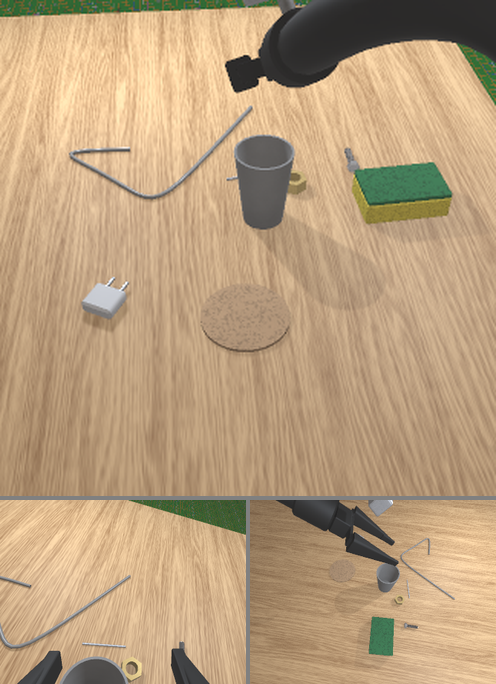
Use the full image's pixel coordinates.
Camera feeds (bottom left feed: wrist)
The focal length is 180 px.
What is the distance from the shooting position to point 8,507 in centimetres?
51.9

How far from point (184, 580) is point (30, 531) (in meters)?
0.416

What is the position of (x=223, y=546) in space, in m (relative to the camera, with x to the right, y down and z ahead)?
(0.337, -0.152, 0.596)

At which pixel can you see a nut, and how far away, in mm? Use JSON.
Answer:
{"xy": [136, 666], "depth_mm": 317}

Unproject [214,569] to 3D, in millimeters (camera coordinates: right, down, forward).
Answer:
(265, -66, 519)

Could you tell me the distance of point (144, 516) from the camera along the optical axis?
621mm

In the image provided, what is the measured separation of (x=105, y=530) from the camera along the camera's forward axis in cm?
53.4

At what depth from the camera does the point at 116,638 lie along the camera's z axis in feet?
1.152

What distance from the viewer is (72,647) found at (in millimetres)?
329

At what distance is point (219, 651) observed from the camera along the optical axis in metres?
0.369

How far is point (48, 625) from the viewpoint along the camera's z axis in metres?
0.344

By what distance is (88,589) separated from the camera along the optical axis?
0.403m
